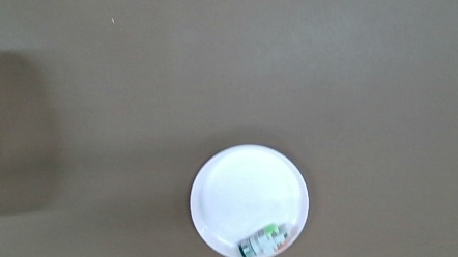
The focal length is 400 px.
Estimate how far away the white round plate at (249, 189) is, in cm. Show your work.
True size ≈ 18.5 cm
Edges: (191, 203), (308, 203)
Apparent size = 308 − 191 = 117 px
Distance = focal length × true size / apparent size = 400 × 18.5 / 117 = 63.2 cm
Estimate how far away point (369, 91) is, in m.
0.622
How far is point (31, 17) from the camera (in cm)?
60.8
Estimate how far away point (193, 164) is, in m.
0.636
